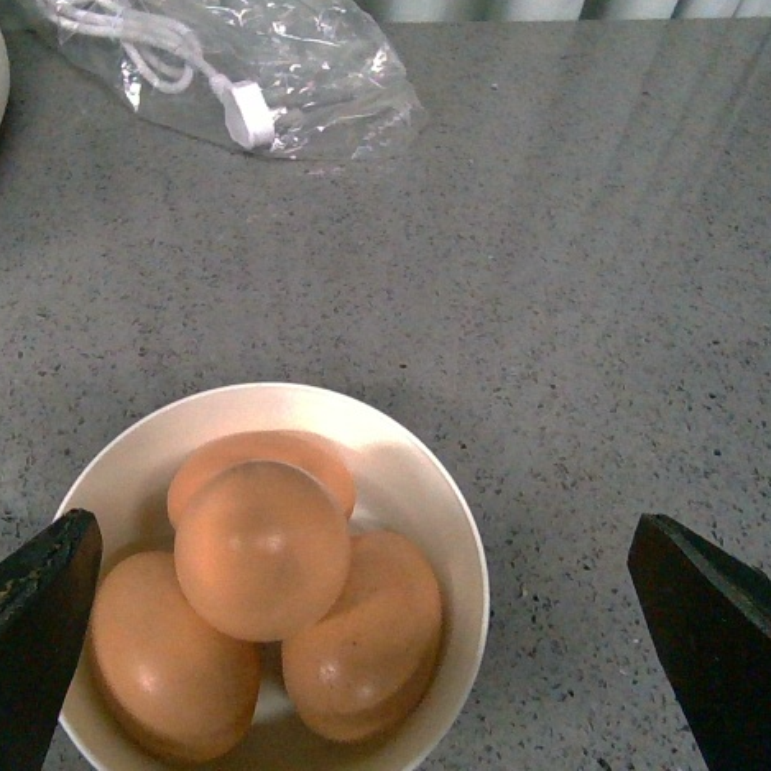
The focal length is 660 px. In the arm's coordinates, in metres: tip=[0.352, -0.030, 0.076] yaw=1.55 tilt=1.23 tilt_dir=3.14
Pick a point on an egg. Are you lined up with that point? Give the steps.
Egg: pixel (262, 549)
Spot straight below the gripper: (343, 683)
Offset right in the image ~ -0.017 m
Offset up in the image ~ 0.017 m
Image right, in the arm's axes = (cos(yaw), sin(yaw)) = (cos(1.55), sin(1.55)) = (0.021, 1.000)
Image up, in the arm's axes = (-sin(yaw), cos(yaw)) = (-1.000, 0.021)
Move = offset right * image right + offset up * image up = -0.017 * (0.021, 1.000) + 0.017 * (-1.000, 0.021) = (-0.017, -0.017) m
Target = tip + move = (0.352, -0.030) + (-0.017, -0.017) = (0.335, -0.047) m
Distance to move = sqrt((-0.017)**2 + (-0.017)**2) = 0.024 m
Lined up (within 0.02 m)? 0.024 >= 0.02, so no
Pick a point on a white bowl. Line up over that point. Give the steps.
White bowl: pixel (408, 495)
Spot straight below the gripper: (343, 683)
Offset right in the image ~ 0.022 m
Offset up in the image ~ 0.054 m
Image right, in the arm's axes = (cos(yaw), sin(yaw)) = (cos(1.55), sin(1.55)) = (0.021, 1.000)
Image up, in the arm's axes = (-sin(yaw), cos(yaw)) = (-1.000, 0.021)
Move = offset right * image right + offset up * image up = 0.022 * (0.021, 1.000) + 0.054 * (-1.000, 0.021) = (-0.054, 0.023) m
Target = tip + move = (0.352, -0.030) + (-0.054, 0.023) = (0.298, -0.007) m
Distance to move = sqrt((-0.054)**2 + 0.023**2) = 0.059 m
Lined up before moving (within 0.02 m)? 0.059 >= 0.02, so no
